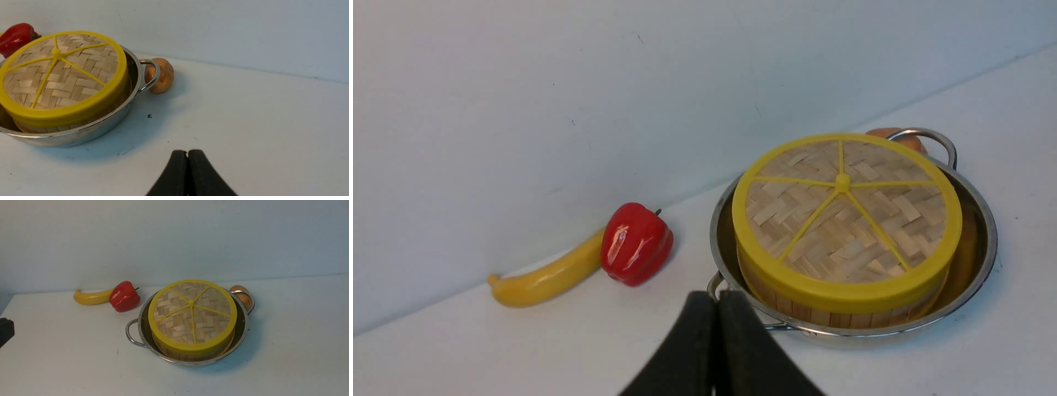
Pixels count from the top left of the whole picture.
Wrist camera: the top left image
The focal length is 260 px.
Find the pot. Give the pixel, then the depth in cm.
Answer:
(74, 137), 39.9 cm

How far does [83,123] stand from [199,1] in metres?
0.321

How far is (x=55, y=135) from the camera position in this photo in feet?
1.241

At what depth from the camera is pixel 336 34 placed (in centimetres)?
50.0

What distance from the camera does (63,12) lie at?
0.619 m

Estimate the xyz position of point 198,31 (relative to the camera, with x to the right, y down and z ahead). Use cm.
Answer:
(5.1, -14.5, 57.2)

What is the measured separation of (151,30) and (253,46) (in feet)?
0.748

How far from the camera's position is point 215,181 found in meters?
0.087

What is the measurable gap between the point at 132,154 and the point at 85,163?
7.6cm

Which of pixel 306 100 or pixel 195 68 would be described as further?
pixel 195 68

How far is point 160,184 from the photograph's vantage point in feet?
0.281

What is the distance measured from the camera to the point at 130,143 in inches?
17.80

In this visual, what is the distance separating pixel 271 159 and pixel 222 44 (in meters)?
0.269

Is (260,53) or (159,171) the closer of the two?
(159,171)

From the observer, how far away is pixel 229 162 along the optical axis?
42.6 cm

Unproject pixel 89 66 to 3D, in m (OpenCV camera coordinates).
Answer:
(-0.144, -0.052, 0.448)

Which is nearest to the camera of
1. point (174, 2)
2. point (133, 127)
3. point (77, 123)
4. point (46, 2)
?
point (77, 123)

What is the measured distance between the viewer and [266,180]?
0.405 meters
